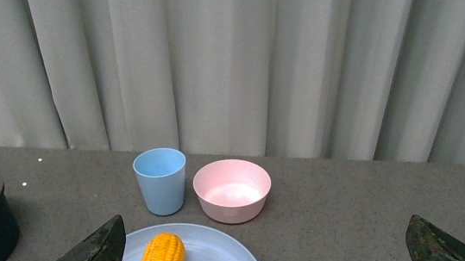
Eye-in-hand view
[INFO] true width of the cup: 6.6 centimetres.
[INFO] the cup longest dimension: 10.4 centimetres.
[INFO] the bowl seen at <231, 186> grip opening: 11.4 centimetres.
